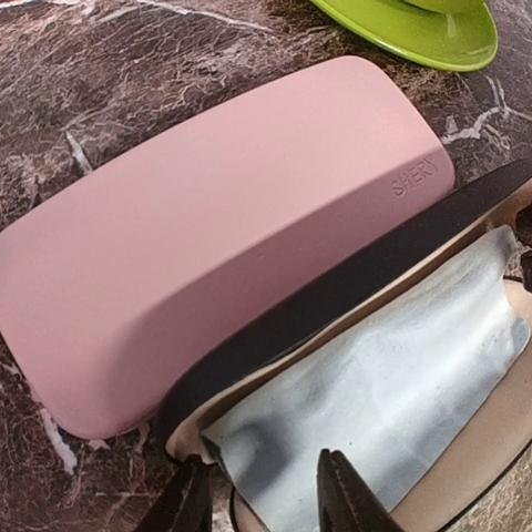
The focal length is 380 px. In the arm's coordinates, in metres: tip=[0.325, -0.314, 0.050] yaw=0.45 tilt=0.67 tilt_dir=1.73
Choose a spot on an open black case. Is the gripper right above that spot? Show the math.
Open black case: at (355, 289)
Where the gripper would land: (254, 455)
Offset right in the image ~ 0.014 m
Offset up in the image ~ 0.045 m
Image right, in the arm's axes = (cos(yaw), sin(yaw)) = (cos(0.45), sin(0.45)) = (0.900, 0.435)
Image up, in the arm's axes = (-sin(yaw), cos(yaw)) = (-0.435, 0.900)
Move = offset right * image right + offset up * image up = 0.014 * (0.900, 0.435) + 0.045 * (-0.435, 0.900) = (-0.007, 0.047) m
New position = tip + move = (0.325, -0.314) + (-0.007, 0.047) = (0.318, -0.267) m
Distance to move = sqrt((-0.007)**2 + 0.047**2) = 0.048 m
Lined up (within 0.02 m)? 0.048 >= 0.02, so no
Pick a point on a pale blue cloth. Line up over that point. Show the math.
Pale blue cloth: at (388, 381)
Where the gripper would land: (254, 455)
Offset right in the image ~ 0.048 m
Offset up in the image ~ 0.020 m
Image right, in the arm's axes = (cos(yaw), sin(yaw)) = (cos(0.45), sin(0.45)) = (0.900, 0.435)
Image up, in the arm's axes = (-sin(yaw), cos(yaw)) = (-0.435, 0.900)
Move = offset right * image right + offset up * image up = 0.048 * (0.900, 0.435) + 0.020 * (-0.435, 0.900) = (0.035, 0.039) m
New position = tip + move = (0.325, -0.314) + (0.035, 0.039) = (0.360, -0.275) m
Distance to move = sqrt(0.035**2 + 0.039**2) = 0.052 m
Already lined up (within 0.02 m)? 0.052 >= 0.02, so no
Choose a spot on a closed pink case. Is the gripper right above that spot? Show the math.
Closed pink case: at (211, 233)
Where the gripper would land: (254, 455)
Offset right in the image ~ -0.014 m
Offset up in the image ~ 0.065 m
Image right, in the arm's axes = (cos(yaw), sin(yaw)) = (cos(0.45), sin(0.45)) = (0.900, 0.435)
Image up, in the arm's axes = (-sin(yaw), cos(yaw)) = (-0.435, 0.900)
Move = offset right * image right + offset up * image up = -0.014 * (0.900, 0.435) + 0.065 * (-0.435, 0.900) = (-0.041, 0.052) m
New position = tip + move = (0.325, -0.314) + (-0.041, 0.052) = (0.284, -0.262) m
Distance to move = sqrt((-0.041)**2 + 0.052**2) = 0.066 m
Lined up (within 0.02 m)? 0.066 >= 0.02, so no
